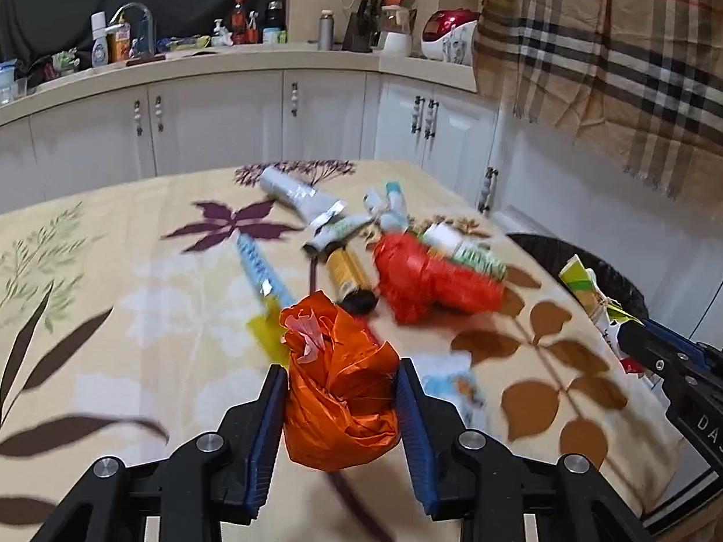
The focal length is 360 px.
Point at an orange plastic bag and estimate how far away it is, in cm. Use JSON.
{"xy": [339, 424], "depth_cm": 9.6}
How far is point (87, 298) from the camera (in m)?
0.233
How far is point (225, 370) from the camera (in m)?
0.196
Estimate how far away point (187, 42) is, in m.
1.208
